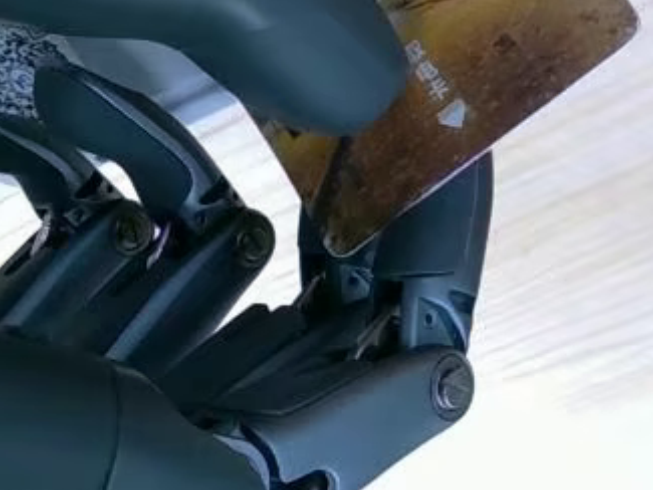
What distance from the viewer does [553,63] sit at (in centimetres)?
12.3

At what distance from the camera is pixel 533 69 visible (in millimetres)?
124

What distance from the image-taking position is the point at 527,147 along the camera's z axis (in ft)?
0.785

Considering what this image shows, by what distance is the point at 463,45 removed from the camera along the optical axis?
127mm

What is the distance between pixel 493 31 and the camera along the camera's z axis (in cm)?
12.5

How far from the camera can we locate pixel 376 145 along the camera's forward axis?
0.438 feet
